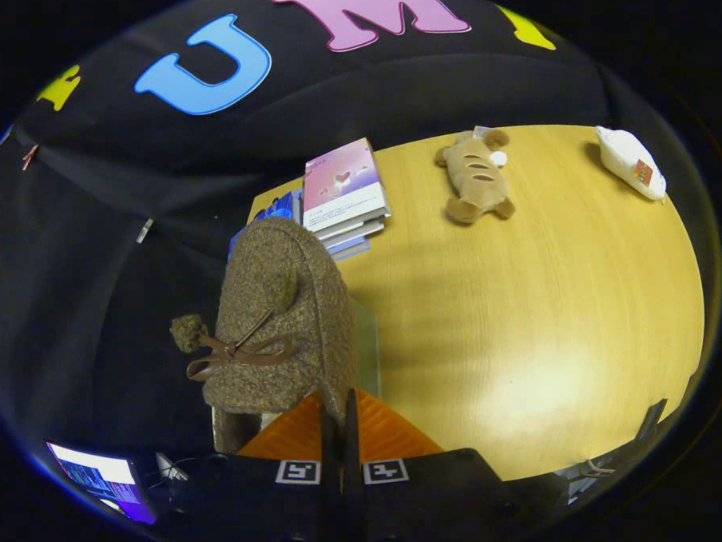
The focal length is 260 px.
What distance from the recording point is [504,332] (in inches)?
12.67

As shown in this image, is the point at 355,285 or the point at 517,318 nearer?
the point at 517,318

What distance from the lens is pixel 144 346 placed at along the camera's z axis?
2.100ft

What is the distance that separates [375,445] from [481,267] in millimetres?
366

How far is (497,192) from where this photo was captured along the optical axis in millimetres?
373

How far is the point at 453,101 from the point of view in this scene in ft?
1.611

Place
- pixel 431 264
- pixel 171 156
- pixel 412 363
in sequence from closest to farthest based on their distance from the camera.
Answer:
pixel 412 363 < pixel 431 264 < pixel 171 156

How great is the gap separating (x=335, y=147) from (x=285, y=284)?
0.667m

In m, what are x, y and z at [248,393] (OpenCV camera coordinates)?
(-0.058, 0.073, 0.113)

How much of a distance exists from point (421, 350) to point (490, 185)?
1.070 feet

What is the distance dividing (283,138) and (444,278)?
599mm

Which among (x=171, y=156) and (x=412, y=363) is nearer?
(x=412, y=363)

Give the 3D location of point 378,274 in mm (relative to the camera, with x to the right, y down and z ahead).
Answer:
(33, 7, 476)

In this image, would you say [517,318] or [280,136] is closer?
[517,318]

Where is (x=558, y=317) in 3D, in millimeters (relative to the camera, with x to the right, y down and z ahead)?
(280, 68, 286)

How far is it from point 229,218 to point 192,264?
259mm

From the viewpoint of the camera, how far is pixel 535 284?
1.069 feet

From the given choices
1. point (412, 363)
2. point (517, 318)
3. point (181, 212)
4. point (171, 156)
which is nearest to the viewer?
point (517, 318)

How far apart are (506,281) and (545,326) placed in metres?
0.099

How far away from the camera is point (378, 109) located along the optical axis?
0.540 metres

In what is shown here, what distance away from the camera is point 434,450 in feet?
0.226

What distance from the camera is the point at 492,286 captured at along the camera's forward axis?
0.361 meters

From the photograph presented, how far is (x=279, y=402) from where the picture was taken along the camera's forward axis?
0.110 metres
